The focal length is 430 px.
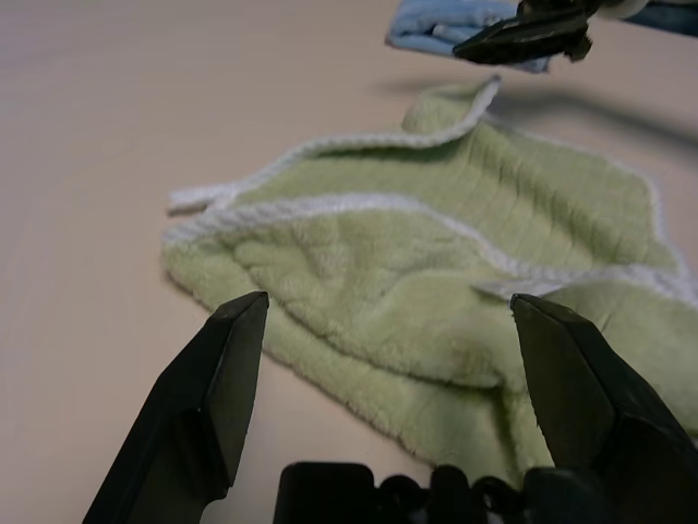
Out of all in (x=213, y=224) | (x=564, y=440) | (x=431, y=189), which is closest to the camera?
(x=564, y=440)

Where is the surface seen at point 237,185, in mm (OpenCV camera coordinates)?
(-63, -47, 245)

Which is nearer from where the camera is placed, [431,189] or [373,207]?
[373,207]

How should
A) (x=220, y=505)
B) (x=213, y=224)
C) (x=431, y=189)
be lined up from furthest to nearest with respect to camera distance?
(x=431, y=189) → (x=213, y=224) → (x=220, y=505)

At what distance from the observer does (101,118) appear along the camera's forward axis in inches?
11.94

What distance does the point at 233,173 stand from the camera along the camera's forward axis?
26.8cm

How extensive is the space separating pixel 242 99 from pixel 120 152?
10.7cm

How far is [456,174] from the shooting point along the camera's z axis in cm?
29.5

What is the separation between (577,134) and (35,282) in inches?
15.15

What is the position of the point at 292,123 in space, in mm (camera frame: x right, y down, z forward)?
(-41, -107, 319)

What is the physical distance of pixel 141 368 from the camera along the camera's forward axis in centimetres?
16.8

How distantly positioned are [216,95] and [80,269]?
197 millimetres

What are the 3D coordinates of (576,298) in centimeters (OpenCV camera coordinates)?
(8.3, 1.1, 15.5)

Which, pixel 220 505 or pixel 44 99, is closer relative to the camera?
pixel 220 505

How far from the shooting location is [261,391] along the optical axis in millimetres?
172

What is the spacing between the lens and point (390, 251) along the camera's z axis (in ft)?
0.621

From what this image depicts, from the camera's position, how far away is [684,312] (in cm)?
13.7

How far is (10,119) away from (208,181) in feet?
0.522

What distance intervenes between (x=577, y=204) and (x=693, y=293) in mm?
151

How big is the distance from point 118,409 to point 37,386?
3.3cm

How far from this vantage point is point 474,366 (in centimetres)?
16.6

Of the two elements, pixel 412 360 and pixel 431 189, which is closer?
pixel 412 360

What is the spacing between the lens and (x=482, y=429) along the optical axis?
0.165m
